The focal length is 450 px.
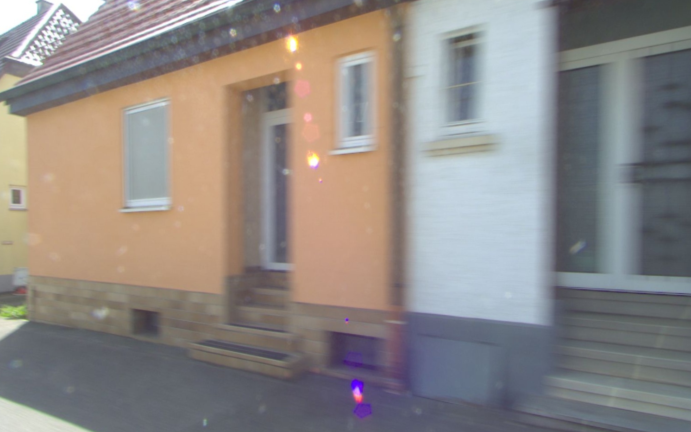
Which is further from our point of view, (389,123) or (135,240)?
(135,240)

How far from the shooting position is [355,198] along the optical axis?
14.9 ft

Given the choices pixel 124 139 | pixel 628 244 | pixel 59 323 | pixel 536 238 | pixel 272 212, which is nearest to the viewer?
pixel 536 238

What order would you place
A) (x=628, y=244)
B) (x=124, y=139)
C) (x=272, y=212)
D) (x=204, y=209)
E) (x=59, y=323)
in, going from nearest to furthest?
(x=628, y=244), (x=204, y=209), (x=272, y=212), (x=124, y=139), (x=59, y=323)

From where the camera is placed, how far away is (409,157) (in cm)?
428

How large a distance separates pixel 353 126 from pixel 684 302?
326 cm

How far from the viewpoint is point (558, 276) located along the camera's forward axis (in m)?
3.90

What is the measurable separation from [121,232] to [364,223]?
406 centimetres

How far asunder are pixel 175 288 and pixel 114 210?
1.74m

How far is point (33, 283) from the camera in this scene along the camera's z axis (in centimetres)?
789

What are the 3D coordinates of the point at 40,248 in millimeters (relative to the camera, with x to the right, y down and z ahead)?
(-5402, 548, 7847)

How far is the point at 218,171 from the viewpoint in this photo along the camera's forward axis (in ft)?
18.2

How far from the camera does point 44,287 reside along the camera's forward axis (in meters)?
7.67

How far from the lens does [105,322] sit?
22.0 feet

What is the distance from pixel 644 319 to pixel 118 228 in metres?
6.55

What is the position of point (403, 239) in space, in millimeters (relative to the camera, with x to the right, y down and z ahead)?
(541, 212, 4281)

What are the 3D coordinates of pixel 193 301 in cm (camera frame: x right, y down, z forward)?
(-195, 106, 570)

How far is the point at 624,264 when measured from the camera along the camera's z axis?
405 centimetres

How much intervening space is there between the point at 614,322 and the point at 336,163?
112 inches

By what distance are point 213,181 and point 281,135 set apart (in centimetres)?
127

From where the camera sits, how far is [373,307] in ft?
14.5

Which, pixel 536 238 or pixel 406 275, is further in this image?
pixel 406 275

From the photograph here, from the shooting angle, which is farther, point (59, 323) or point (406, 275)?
point (59, 323)
